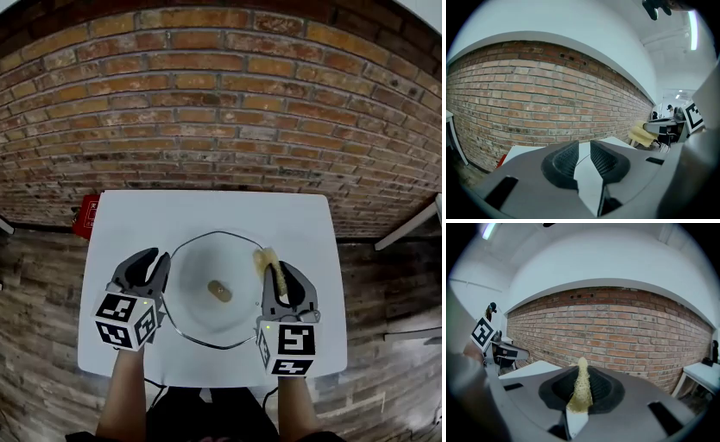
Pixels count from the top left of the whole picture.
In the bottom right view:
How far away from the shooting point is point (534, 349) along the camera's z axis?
0.727 metres

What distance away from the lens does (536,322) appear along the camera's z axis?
28.02 inches

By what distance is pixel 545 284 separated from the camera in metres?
0.490

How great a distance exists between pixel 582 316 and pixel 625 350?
44.4cm

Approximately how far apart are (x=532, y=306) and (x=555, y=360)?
2.687 feet

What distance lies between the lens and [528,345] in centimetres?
76.9

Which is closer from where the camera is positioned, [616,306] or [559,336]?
[616,306]

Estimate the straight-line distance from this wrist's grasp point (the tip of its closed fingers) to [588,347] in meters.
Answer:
0.425

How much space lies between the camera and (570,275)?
413mm

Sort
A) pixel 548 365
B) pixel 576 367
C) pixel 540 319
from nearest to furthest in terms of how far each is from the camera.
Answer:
pixel 576 367, pixel 548 365, pixel 540 319

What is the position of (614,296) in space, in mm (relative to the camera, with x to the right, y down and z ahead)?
(253, -303, 459)

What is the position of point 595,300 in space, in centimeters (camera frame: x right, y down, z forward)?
(9.7, -27.1, 50.5)

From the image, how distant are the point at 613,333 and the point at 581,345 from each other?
278mm

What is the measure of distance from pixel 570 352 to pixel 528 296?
84.1 cm

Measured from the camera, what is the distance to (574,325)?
558 millimetres

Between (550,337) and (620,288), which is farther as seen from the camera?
(550,337)

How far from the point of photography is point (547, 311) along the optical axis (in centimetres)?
65.2

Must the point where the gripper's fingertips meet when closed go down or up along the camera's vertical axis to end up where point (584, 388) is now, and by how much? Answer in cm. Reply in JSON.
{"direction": "down", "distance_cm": 3.4}

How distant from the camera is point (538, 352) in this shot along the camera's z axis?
70.1 cm

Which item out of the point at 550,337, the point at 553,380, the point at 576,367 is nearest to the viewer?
the point at 553,380

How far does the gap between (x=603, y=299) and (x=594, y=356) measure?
0.476 metres

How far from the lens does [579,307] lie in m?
0.546

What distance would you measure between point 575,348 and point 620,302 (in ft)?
1.753

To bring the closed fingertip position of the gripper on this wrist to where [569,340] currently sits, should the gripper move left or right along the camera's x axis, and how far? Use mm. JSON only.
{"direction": "left", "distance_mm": 124}

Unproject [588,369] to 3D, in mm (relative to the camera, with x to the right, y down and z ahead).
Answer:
(8, 65, 105)

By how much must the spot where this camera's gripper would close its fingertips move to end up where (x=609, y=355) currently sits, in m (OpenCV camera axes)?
(0.213, 0.122, 0.369)

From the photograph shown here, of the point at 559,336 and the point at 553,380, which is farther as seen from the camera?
the point at 559,336
